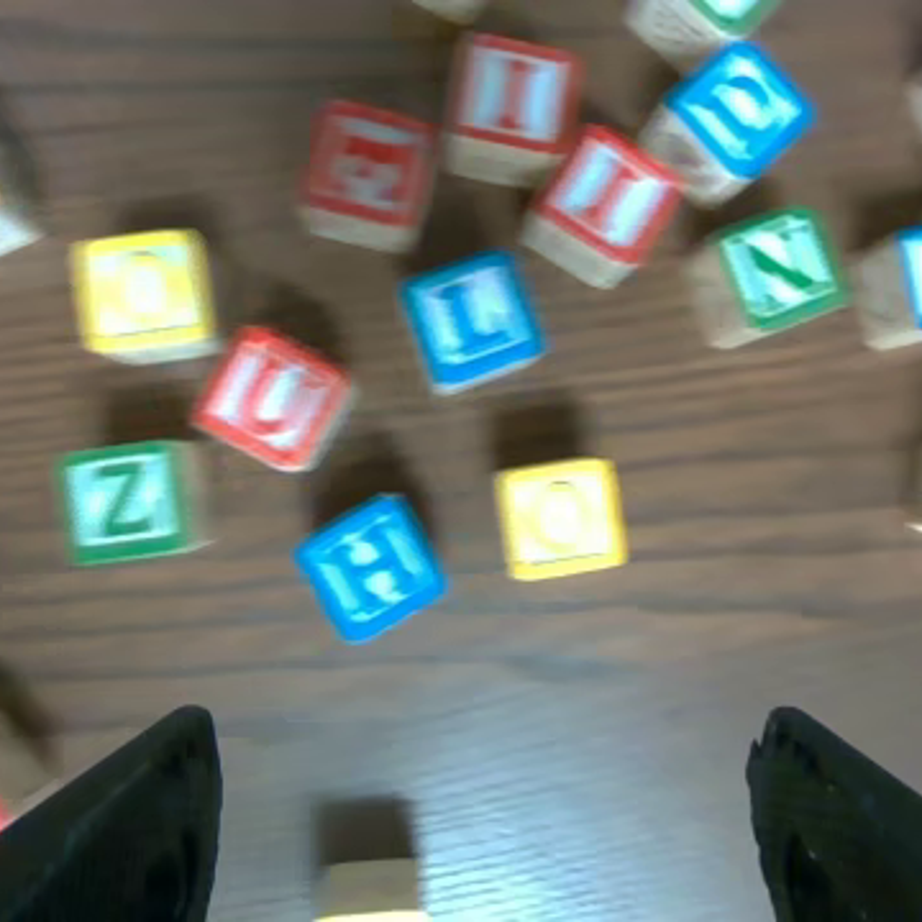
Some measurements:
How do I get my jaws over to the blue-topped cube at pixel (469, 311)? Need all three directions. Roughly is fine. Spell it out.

Left by two millimetres; up by nine millimetres; forward by one hundred fifty millimetres.

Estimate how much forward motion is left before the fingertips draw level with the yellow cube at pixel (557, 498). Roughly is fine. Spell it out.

One hundred twenty-nine millimetres.

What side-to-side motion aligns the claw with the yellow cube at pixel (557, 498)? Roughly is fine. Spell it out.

Right by twenty-one millimetres.

